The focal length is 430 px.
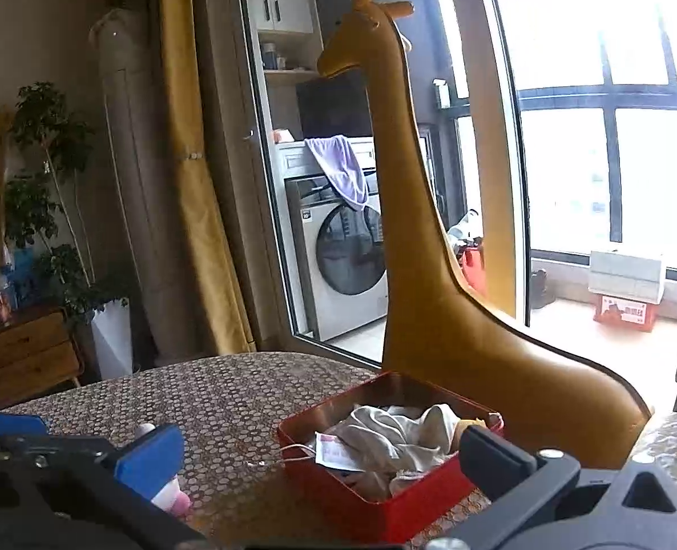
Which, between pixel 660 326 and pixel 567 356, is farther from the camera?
pixel 660 326

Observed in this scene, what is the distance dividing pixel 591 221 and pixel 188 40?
7.129 feet

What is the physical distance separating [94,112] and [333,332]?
1575mm

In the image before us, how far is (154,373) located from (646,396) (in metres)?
0.869

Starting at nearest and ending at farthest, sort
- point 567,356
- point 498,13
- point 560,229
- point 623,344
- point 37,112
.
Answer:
point 567,356 → point 498,13 → point 37,112 → point 623,344 → point 560,229

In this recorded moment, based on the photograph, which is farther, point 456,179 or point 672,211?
point 456,179

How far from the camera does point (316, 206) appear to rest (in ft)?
6.273

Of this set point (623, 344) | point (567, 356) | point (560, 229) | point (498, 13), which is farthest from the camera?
point (560, 229)

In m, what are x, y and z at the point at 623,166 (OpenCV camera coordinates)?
(1.484, -0.618, 1.821)

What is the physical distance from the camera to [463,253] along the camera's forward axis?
2389mm

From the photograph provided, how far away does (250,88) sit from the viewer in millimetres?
1581

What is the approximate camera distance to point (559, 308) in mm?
2080

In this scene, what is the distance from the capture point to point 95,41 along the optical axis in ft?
5.030

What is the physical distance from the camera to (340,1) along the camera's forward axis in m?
2.078

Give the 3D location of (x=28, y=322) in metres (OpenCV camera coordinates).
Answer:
(-1.301, 0.159, 1.438)

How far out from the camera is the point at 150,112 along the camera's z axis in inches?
64.02

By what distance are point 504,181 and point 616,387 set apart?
0.514m

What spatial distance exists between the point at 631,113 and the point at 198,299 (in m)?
2.304

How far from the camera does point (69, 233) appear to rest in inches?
65.70

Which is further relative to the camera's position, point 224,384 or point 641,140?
point 641,140

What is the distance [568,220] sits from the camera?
215.1 cm

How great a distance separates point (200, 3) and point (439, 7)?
175.2 cm

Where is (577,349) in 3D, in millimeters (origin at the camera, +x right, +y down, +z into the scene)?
(414, 117, 645)
